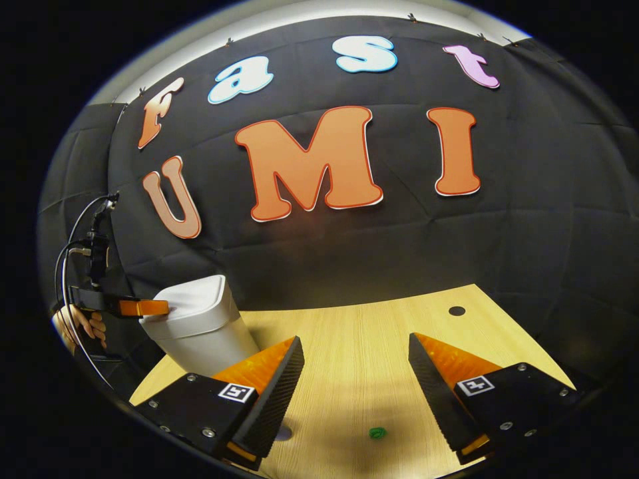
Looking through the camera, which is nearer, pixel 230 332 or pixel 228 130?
pixel 230 332

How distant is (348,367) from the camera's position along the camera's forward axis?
0.405 m

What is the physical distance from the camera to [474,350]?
0.329m

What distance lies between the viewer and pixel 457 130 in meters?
0.457

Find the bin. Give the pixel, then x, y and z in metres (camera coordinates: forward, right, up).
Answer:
(204,332), at (0.349, -0.241, -0.208)

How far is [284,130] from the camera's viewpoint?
0.517m

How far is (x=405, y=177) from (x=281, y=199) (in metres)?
0.352

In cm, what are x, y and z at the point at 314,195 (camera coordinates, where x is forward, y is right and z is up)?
(57.6, -1.5, 13.8)

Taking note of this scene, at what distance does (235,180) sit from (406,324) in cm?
67.8

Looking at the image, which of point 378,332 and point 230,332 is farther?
point 378,332

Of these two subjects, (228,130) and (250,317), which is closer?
(228,130)

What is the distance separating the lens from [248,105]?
1.620 feet

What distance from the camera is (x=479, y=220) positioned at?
1.766ft

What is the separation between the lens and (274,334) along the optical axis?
1.938 feet

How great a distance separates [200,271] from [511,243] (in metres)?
1.109

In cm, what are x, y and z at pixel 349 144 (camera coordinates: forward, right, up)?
(51.7, 7.4, 28.9)

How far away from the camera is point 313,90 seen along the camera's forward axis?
467mm

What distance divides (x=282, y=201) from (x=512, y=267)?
0.855 metres
